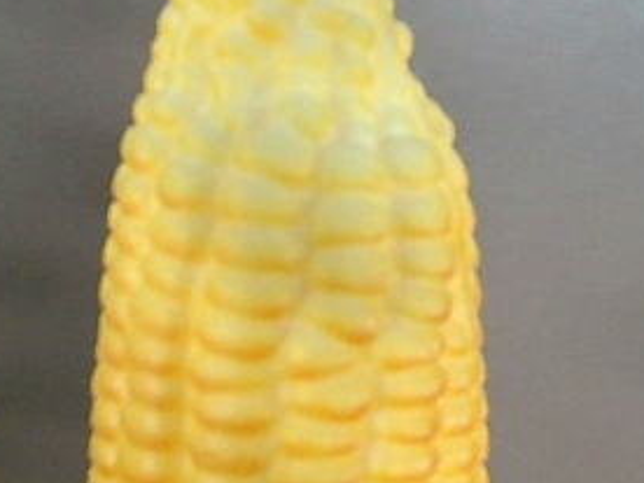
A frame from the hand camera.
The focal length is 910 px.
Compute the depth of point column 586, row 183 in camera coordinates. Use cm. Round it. I'd estimate 33 cm.
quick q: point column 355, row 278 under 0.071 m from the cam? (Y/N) N.
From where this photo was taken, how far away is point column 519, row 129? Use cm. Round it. 32 cm from the camera.
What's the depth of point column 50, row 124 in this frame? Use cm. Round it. I'd estimate 33 cm.
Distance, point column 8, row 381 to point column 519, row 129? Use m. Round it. Straight line: 0.22 m.
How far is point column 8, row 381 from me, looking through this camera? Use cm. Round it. 36 cm, roughly.
